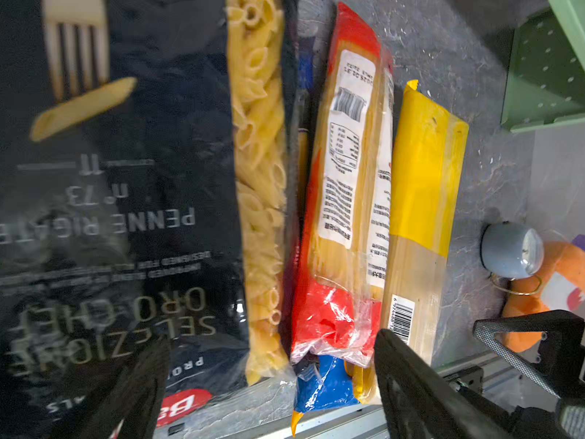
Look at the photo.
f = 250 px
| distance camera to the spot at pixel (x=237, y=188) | 4.5 in |
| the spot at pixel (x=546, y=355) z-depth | 9.0 in |
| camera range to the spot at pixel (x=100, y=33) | 3.2 in |
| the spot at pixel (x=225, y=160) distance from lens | 4.3 in |
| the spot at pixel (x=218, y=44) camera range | 4.0 in |
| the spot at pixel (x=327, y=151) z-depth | 7.6 in |
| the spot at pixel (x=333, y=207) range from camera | 7.2 in |
